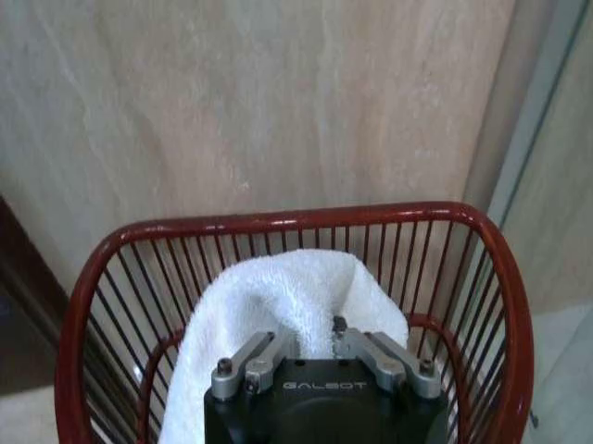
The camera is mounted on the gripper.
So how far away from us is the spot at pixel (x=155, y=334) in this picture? 388 mm from the camera.
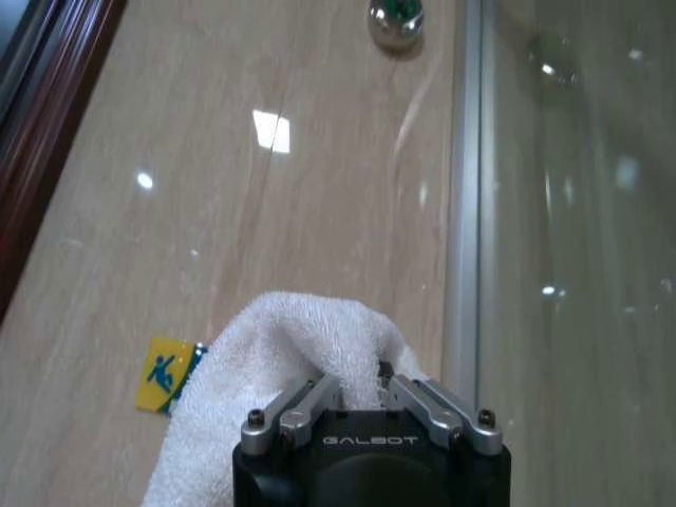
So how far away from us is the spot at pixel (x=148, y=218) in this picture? 338 mm from the camera.
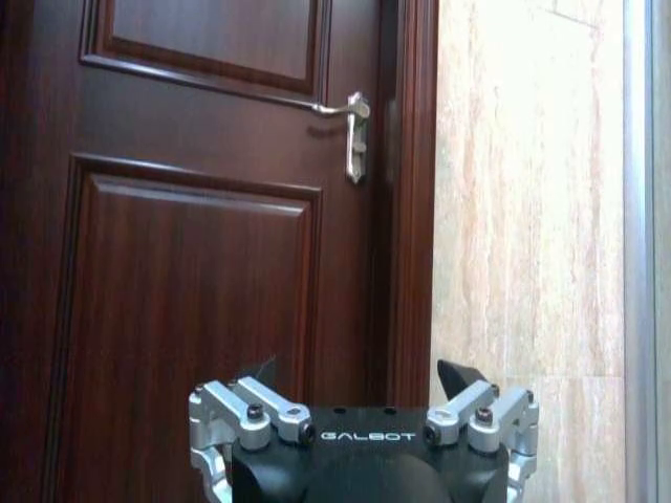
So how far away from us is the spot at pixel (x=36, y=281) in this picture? 563 mm from the camera.
